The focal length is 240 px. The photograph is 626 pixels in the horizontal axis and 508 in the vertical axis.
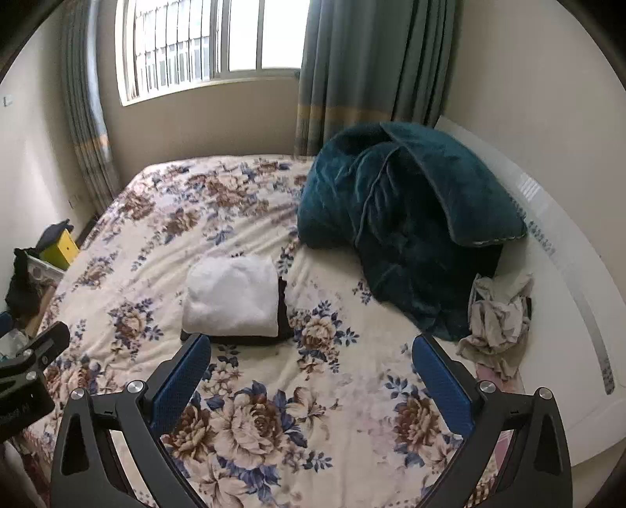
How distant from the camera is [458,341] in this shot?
59.4cm

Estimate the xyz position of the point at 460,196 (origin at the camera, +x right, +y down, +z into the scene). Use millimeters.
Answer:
(418, -202, 593)

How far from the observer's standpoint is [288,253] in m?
0.766

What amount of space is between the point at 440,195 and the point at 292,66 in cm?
127.8

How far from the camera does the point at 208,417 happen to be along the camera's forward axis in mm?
415

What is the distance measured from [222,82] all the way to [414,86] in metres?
1.188

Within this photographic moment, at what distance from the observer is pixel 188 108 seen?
111.0cm

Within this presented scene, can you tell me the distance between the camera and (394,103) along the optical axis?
1.155 m

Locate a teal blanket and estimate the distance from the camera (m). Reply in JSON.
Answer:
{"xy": [407, 211], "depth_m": 0.705}

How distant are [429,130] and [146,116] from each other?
1.749 metres

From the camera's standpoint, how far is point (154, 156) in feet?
4.230

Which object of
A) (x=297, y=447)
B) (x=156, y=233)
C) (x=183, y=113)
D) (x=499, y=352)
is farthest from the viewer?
(x=183, y=113)

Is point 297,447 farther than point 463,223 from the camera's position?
No

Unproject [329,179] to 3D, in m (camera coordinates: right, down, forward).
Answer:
(0.033, -0.301, 0.803)

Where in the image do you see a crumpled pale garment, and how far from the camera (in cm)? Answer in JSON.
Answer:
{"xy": [497, 321], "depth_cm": 56.7}

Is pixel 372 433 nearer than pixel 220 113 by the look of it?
Yes

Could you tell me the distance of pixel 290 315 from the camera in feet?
2.029

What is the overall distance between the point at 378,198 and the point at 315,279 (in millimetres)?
331

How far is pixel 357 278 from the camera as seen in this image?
72.8 cm
